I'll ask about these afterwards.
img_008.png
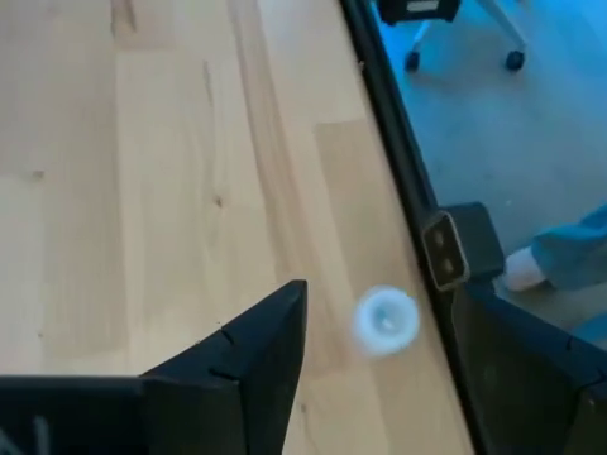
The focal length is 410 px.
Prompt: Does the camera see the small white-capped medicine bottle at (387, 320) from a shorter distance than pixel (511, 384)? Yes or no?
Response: No.

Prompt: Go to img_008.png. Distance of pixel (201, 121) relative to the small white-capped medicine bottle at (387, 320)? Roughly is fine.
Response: 8 inches.

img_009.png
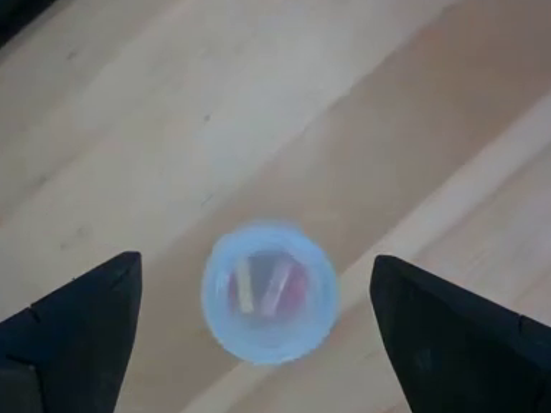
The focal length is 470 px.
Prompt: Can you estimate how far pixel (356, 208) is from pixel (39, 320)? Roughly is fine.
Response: 5 inches.

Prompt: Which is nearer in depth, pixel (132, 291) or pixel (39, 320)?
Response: Pixel (39, 320).

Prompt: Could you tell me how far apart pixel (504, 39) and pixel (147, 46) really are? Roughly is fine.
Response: 5 inches.

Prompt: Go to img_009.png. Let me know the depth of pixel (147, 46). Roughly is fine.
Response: 7 inches.

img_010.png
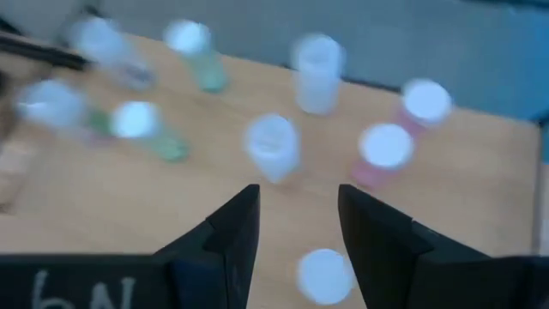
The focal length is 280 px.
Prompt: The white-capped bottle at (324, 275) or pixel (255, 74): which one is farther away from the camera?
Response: Pixel (255, 74).

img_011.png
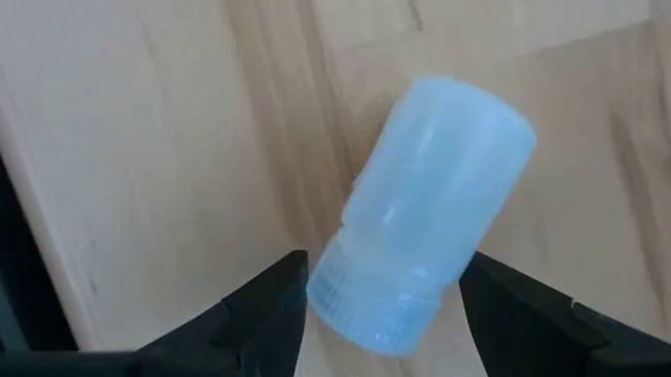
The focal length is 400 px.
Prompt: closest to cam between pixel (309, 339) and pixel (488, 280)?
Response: Pixel (488, 280).

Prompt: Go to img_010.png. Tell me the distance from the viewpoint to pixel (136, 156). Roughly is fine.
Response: 9 inches.

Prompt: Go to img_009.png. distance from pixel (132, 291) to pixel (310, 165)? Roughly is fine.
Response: 4 inches.

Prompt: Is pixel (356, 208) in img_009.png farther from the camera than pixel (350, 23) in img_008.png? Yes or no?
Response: No.

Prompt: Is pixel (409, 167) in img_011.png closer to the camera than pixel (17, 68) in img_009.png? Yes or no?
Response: Yes.

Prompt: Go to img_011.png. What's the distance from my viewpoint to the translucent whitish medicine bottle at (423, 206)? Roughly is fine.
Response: 4 inches.

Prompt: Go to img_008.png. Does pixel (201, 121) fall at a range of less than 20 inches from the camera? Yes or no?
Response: Yes.

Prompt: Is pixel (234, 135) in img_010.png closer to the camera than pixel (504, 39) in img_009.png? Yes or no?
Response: No.

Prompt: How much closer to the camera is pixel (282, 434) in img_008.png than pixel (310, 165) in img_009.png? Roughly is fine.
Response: 3 inches.

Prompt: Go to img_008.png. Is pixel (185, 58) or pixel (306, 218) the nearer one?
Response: Pixel (306, 218).

